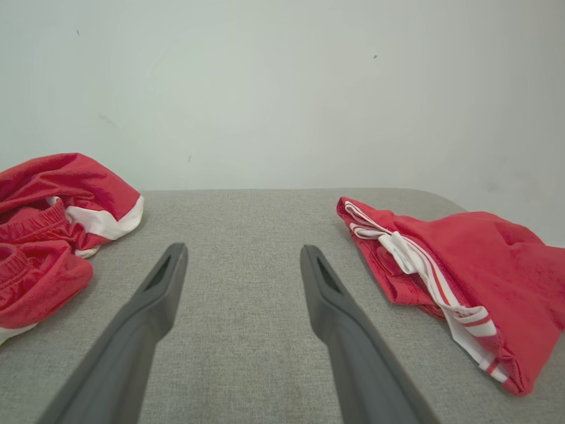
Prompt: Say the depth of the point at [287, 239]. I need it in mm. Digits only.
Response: 307

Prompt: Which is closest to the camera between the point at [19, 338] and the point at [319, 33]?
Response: point at [19, 338]

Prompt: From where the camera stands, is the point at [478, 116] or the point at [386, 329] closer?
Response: point at [386, 329]

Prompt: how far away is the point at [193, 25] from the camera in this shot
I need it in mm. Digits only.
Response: 500

